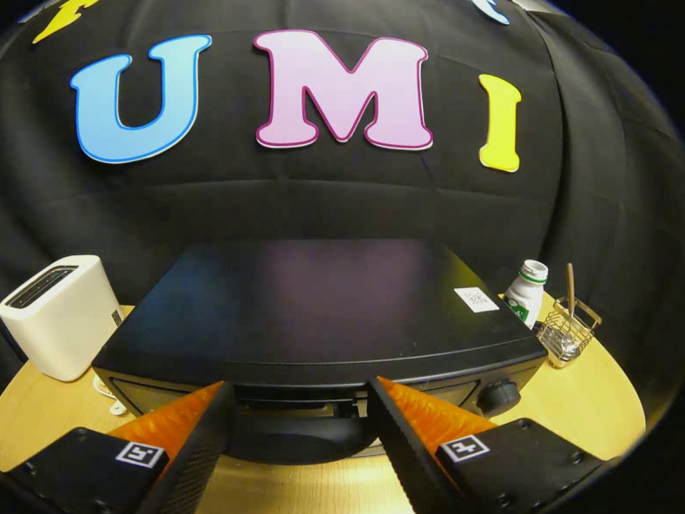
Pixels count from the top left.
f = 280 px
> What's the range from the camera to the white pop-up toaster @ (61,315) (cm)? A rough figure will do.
Close to 25 cm.
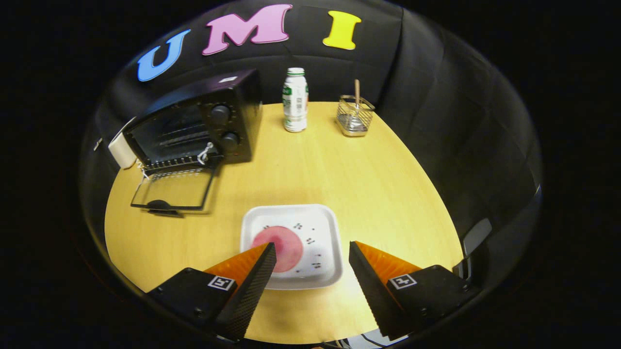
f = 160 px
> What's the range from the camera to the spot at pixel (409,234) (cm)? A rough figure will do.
Close to 25 cm.
